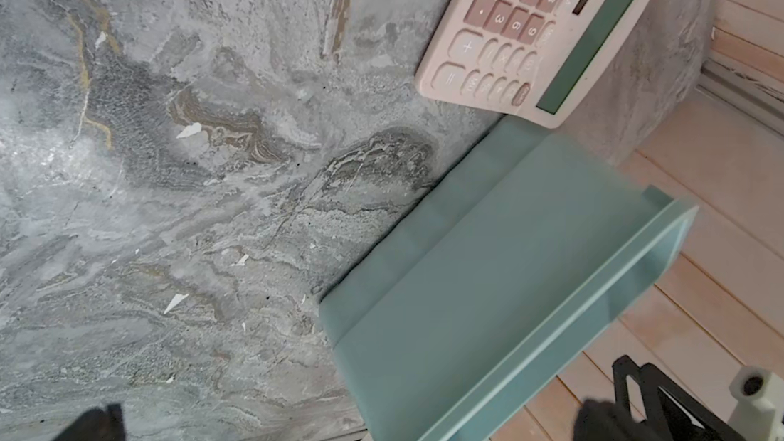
If the gripper's shell got scuffed by the pink calculator, which side, right or left in the camera's view, would the scuff most likely be on? right
Is the horizontal gap from the pink calculator to the right edge bigger than half the image width? no
